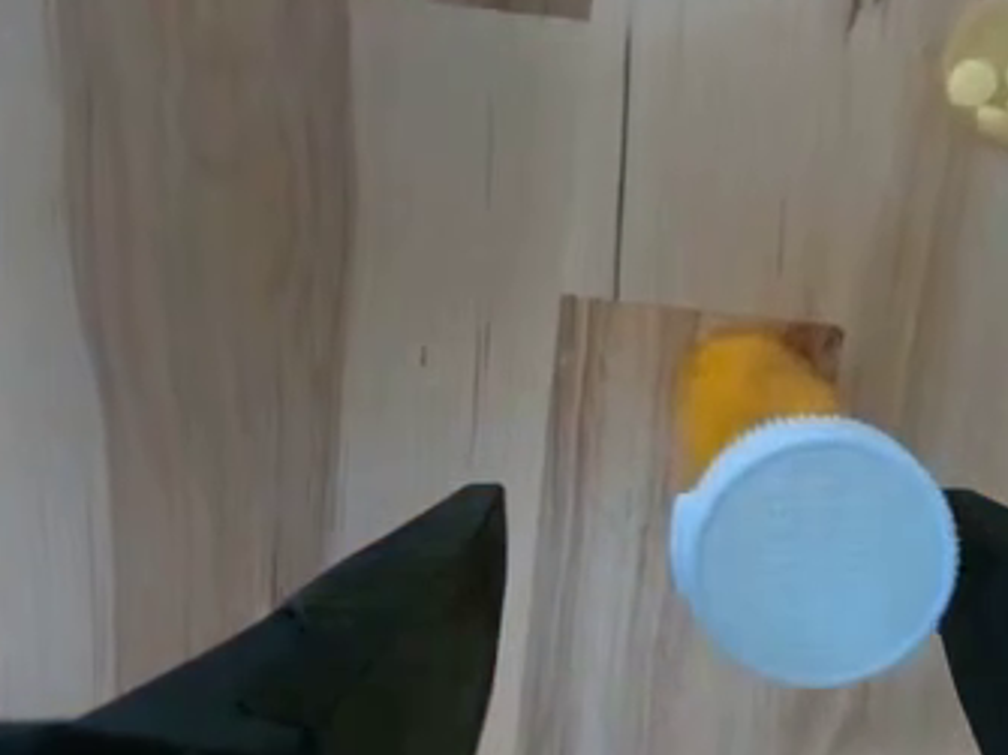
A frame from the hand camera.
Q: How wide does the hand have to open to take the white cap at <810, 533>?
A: 2.6 centimetres
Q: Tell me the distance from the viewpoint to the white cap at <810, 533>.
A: 8.9 centimetres
